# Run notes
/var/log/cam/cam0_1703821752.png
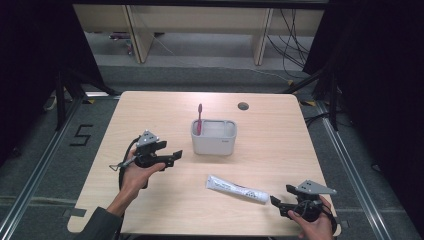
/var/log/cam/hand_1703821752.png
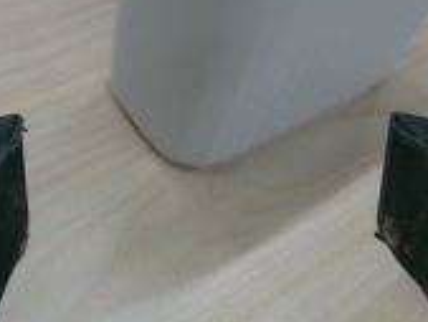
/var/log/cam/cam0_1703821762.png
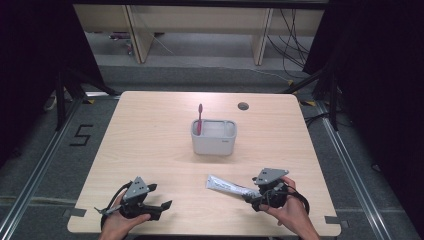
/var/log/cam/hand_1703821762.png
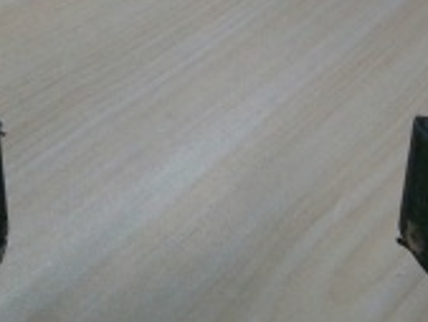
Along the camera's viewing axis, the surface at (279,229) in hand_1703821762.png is 0.14 meters out.
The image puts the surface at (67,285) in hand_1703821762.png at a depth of 0.13 meters.
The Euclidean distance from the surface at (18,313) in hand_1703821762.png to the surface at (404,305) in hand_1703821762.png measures 0.09 meters.
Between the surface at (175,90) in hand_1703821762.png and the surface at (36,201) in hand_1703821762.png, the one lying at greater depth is the surface at (175,90) in hand_1703821762.png.
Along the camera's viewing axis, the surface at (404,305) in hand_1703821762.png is 0.14 meters out.
